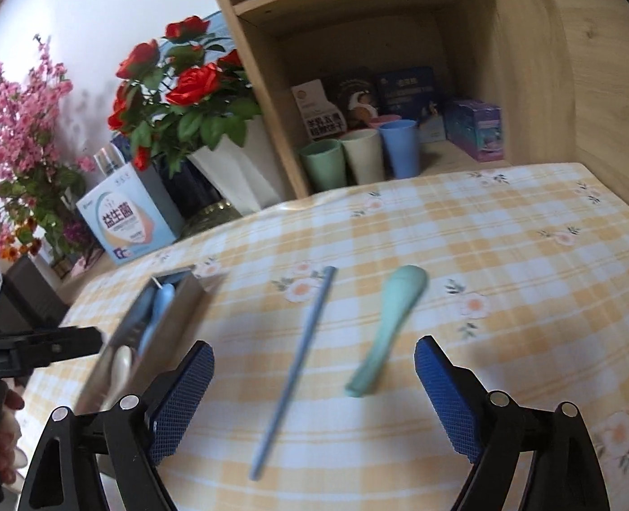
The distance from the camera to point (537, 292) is 18.8 centimetres.
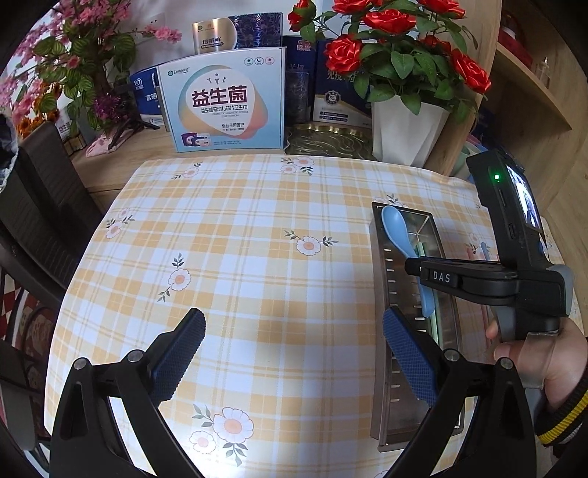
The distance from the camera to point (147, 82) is 45.8 centimetres.
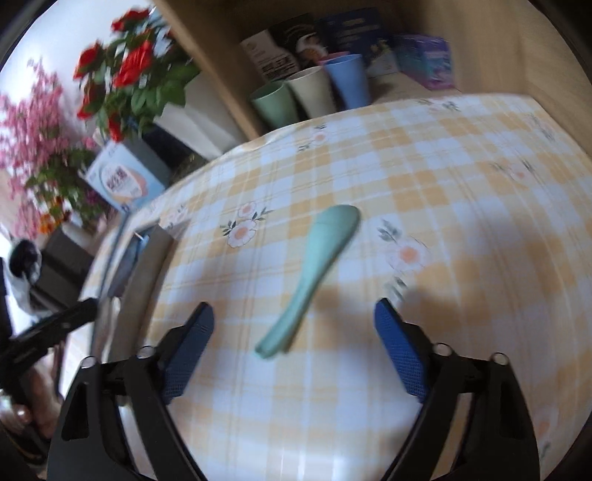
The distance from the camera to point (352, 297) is 15.3 centimetres.
